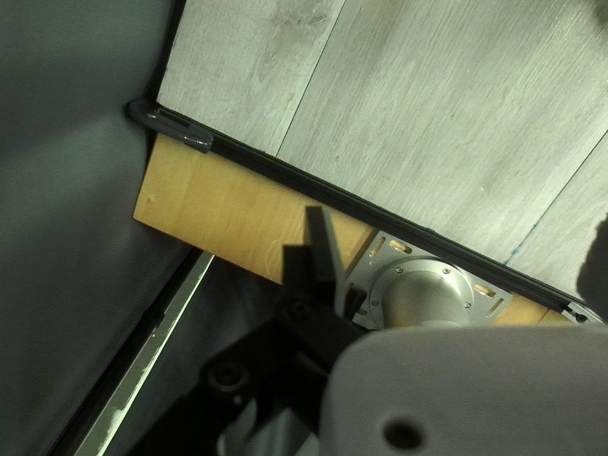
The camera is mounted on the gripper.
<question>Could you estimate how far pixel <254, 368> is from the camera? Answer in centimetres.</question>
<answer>9.8</answer>
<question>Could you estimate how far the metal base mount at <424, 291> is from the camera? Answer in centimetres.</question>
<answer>49.5</answer>
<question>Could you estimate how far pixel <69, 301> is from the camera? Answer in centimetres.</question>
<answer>38.3</answer>
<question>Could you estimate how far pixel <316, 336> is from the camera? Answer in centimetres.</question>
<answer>10.0</answer>
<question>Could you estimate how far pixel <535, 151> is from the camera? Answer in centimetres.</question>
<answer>51.4</answer>
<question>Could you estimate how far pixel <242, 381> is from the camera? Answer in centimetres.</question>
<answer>9.5</answer>
